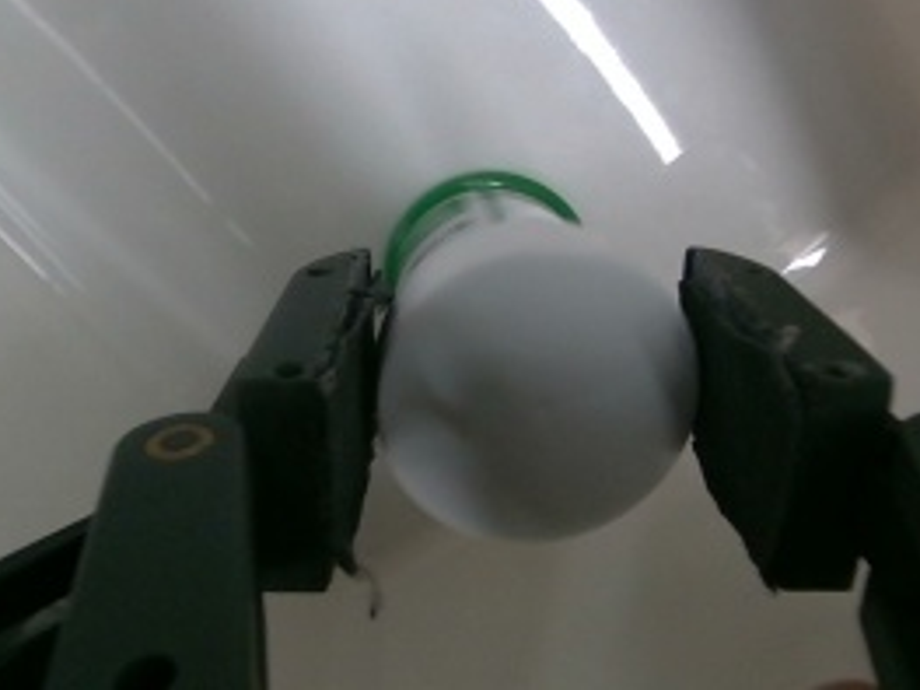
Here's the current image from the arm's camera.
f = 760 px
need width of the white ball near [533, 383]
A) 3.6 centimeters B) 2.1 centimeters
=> A) 3.6 centimeters
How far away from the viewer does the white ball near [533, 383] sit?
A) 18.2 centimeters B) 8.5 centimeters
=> B) 8.5 centimeters
